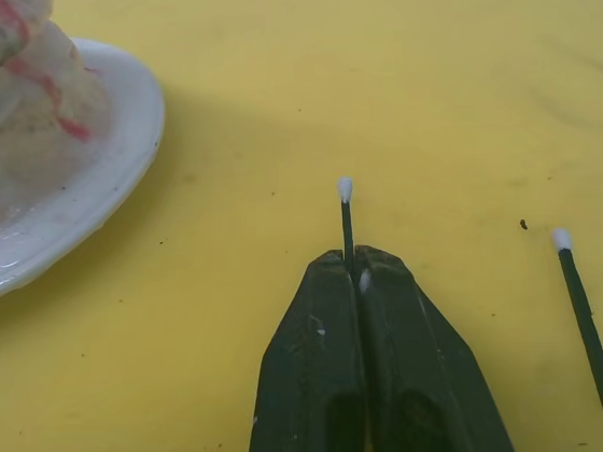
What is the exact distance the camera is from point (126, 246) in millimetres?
113

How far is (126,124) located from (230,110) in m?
0.040

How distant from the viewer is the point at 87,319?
10.0 cm

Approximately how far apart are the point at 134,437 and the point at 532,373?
81 mm

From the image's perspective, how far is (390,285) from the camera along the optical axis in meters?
0.080

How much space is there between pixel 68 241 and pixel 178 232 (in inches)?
1.04

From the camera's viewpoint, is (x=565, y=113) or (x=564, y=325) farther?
(x=565, y=113)

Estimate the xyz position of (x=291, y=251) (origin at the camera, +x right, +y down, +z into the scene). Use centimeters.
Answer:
(-0.3, 0.6, 10.8)

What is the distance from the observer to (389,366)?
0.208 ft

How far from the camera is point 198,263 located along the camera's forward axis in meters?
0.108

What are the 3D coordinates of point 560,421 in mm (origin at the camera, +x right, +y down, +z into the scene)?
(50, 38, 79)

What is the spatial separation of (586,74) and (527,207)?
0.253 feet

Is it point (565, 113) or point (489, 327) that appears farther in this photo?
point (565, 113)

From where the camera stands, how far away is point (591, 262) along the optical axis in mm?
101

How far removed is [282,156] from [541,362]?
0.088 metres

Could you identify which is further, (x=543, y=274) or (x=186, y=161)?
(x=186, y=161)

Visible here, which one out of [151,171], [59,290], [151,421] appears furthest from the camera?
[151,171]

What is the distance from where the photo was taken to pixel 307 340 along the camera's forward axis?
2.66 inches

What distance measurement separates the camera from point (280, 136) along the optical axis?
5.39 inches

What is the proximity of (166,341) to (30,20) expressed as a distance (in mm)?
78

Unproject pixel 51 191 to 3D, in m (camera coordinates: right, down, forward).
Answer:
(-0.061, -0.009, 0.103)

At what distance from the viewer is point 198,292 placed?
0.102 metres

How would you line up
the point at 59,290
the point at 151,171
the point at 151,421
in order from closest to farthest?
the point at 151,421 → the point at 59,290 → the point at 151,171
